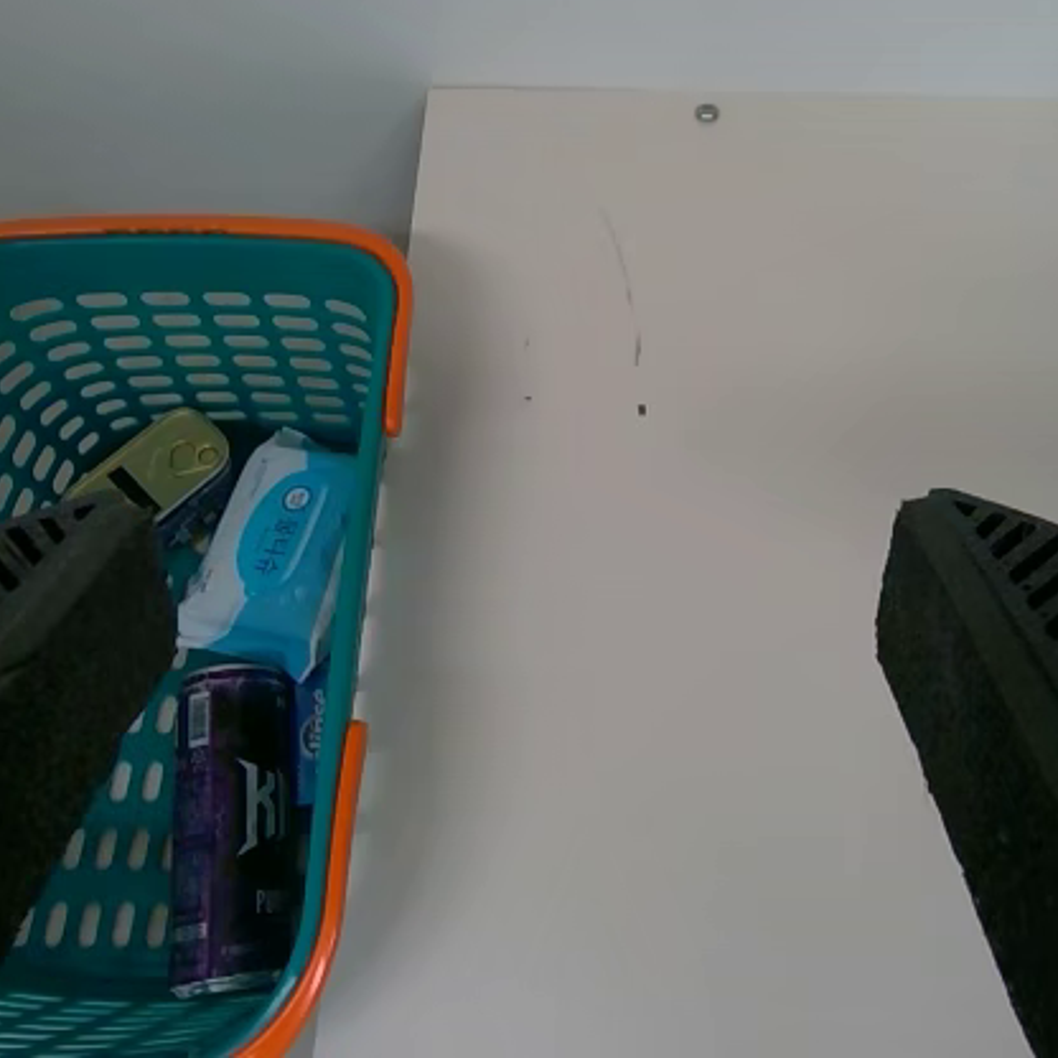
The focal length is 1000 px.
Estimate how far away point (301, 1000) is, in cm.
32.4
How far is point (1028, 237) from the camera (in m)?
0.556
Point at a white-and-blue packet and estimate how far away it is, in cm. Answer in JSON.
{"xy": [275, 563], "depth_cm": 55.5}
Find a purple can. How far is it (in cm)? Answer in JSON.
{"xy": [232, 830], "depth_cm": 48.4}
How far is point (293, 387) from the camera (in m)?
0.598
